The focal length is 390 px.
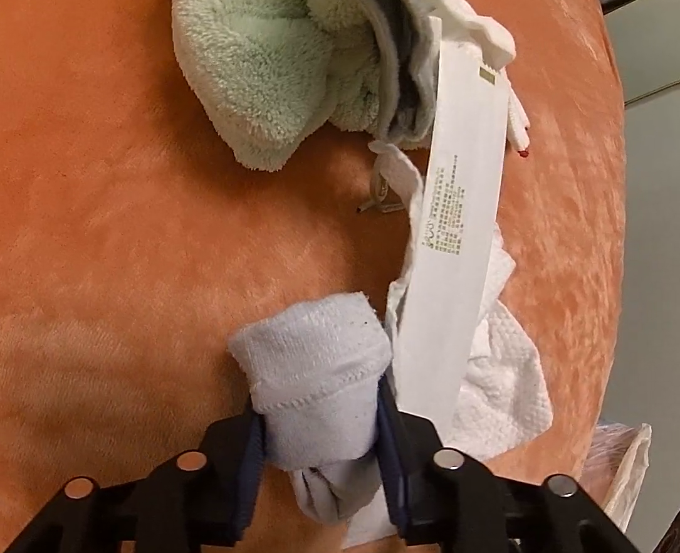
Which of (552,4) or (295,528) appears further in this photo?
(552,4)

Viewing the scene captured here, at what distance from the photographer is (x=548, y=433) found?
0.764 ft

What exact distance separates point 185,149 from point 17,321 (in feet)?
0.264

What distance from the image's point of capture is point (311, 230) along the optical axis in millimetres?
145

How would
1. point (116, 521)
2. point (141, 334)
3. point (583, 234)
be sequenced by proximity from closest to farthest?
point (116, 521) → point (141, 334) → point (583, 234)

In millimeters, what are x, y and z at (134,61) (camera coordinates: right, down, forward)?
(-74, -80, 110)

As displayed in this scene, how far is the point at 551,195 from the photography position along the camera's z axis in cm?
25.7

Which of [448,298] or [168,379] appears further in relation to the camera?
[448,298]

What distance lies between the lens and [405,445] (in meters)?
0.085

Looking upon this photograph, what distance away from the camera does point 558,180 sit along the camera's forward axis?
26.8cm

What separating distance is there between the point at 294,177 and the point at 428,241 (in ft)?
0.182

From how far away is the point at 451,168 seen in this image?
0.437ft

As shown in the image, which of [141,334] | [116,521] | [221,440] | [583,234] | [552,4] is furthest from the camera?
[552,4]

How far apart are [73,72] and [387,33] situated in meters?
0.108

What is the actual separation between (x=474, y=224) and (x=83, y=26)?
17.1 centimetres

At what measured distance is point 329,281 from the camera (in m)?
0.148

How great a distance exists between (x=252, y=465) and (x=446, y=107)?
5.15 inches

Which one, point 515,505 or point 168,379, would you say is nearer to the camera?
point 515,505

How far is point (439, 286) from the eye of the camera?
133mm

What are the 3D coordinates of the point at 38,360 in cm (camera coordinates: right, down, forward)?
(-9.2, 2.5, 8.9)

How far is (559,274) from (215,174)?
24.4 cm

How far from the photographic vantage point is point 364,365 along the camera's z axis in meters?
0.097

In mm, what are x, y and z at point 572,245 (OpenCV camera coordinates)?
(187, -26, 270)
